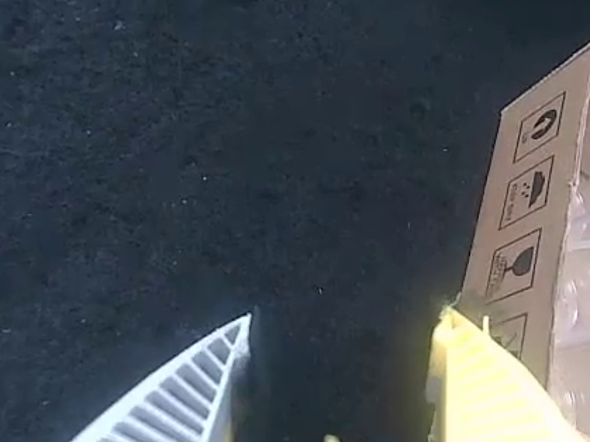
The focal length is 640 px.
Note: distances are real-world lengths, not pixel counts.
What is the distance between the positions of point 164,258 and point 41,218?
0.109 feet

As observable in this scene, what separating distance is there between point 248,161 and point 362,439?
3.71 inches

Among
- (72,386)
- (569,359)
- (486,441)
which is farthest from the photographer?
(569,359)

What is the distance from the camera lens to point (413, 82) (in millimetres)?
255

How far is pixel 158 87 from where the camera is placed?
8.06 inches

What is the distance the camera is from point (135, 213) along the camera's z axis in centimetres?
18.7

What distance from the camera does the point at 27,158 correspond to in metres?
0.179

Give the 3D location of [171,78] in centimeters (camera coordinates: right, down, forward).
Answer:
(-3.9, -4.5, 20.8)

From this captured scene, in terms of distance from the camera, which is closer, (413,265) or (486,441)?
(486,441)

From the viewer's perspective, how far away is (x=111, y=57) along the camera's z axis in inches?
7.95

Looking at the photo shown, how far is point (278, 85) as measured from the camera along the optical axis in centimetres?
22.5

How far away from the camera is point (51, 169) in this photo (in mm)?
181

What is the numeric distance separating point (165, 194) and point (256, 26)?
0.077 metres

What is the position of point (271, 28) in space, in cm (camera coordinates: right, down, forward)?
(-0.8, -6.9, 23.3)

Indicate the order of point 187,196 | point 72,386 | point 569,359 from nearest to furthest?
point 72,386
point 187,196
point 569,359

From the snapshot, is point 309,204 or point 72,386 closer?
point 72,386

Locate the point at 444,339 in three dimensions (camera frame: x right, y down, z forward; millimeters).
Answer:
(31, 25, 132)

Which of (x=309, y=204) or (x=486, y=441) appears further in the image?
(x=309, y=204)

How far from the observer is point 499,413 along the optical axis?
0.342ft

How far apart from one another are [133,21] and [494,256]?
0.142 metres

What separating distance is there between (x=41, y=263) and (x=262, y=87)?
9.4cm

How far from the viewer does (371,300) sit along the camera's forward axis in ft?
0.688

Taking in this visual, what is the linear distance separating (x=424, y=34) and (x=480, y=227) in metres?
0.087
